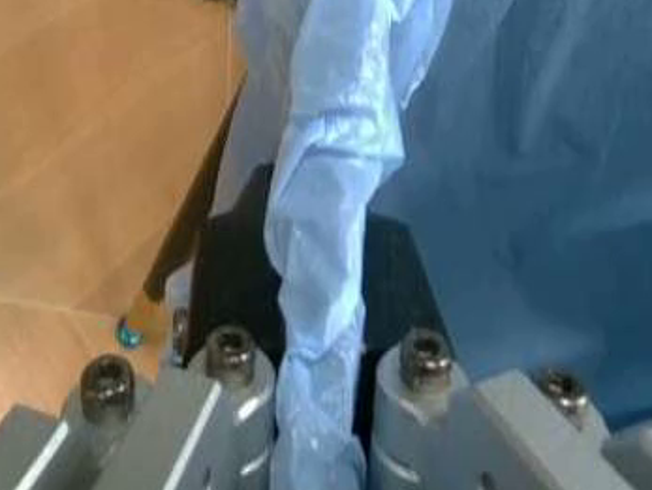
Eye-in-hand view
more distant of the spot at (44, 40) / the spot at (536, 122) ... spot at (44, 40)
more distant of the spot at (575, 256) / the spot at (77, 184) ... spot at (77, 184)
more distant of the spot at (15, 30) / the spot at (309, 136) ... spot at (15, 30)
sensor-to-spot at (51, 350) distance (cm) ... 70.9
